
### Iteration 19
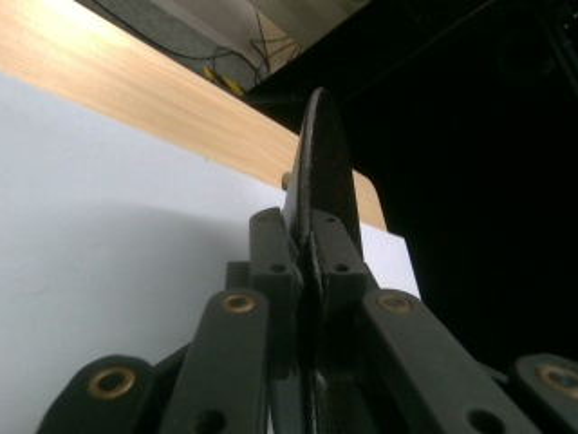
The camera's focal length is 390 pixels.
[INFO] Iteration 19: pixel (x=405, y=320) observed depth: 6.9 centimeters
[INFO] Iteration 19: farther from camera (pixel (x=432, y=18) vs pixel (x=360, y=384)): Pixel (x=432, y=18)

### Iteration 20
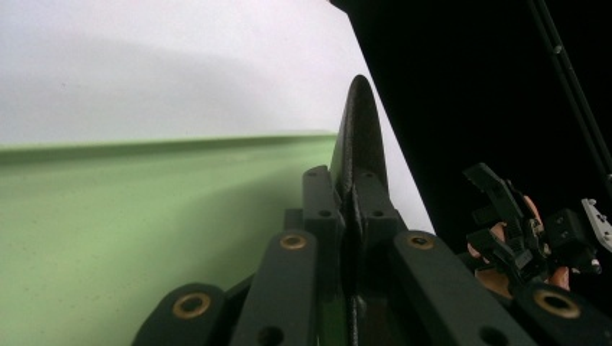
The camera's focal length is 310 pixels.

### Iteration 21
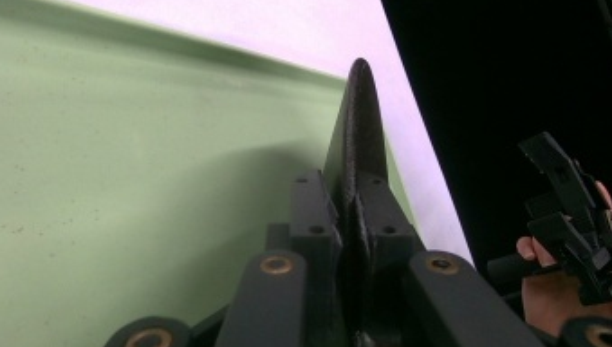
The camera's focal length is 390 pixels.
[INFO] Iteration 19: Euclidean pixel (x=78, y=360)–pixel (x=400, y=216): 116.2 centimeters
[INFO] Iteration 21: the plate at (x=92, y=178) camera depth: 12.5 centimeters
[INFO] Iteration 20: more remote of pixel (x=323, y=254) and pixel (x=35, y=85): Pixel (x=35, y=85)
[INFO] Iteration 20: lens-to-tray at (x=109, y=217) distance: 14.8 centimeters
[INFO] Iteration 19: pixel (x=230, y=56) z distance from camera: 189.7 centimeters
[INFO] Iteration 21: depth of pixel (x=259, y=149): 20.6 centimeters
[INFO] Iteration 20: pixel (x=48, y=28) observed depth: 15.8 centimeters
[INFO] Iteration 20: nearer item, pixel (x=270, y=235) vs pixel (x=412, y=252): Pixel (x=412, y=252)
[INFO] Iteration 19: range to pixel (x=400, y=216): 124.1 centimeters
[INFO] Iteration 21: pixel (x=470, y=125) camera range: 108.6 centimeters
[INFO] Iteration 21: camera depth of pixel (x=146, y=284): 13.1 centimeters
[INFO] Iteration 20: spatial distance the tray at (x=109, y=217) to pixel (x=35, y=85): 7.0 centimeters
